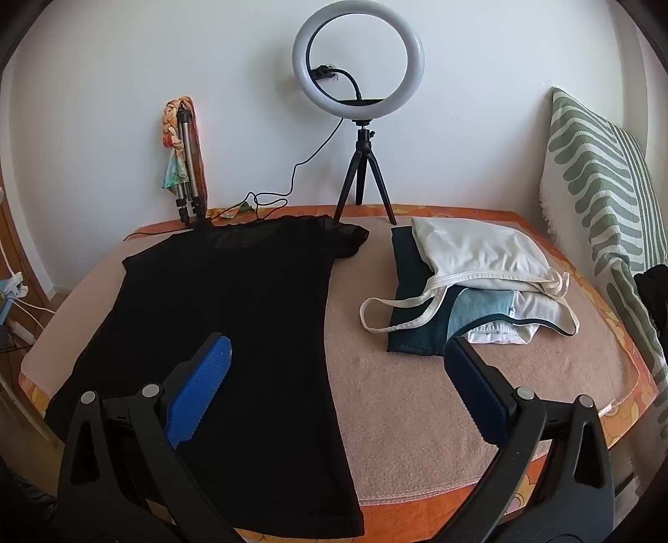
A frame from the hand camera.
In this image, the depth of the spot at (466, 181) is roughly 0.590 m.
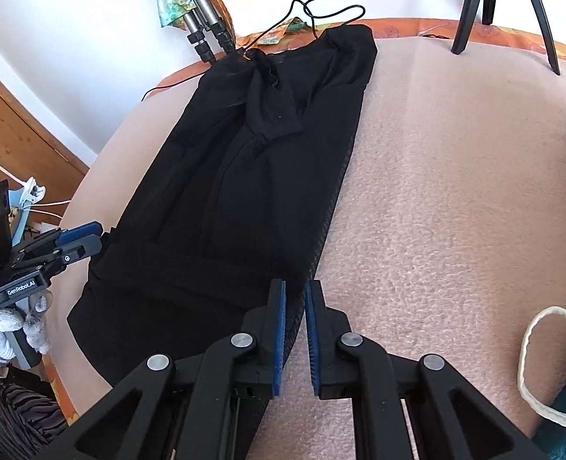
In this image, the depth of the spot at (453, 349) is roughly 0.097 m.
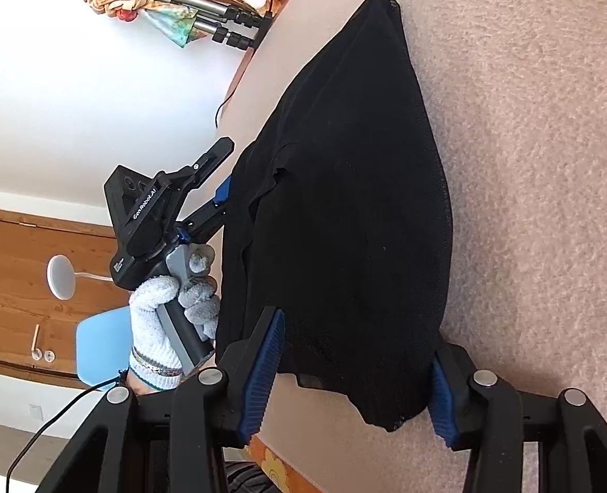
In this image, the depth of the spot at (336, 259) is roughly 0.148 m.
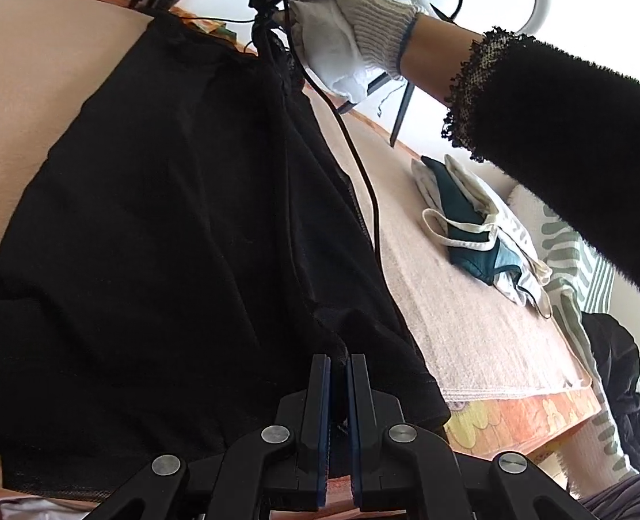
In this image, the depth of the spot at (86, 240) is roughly 0.113 m.
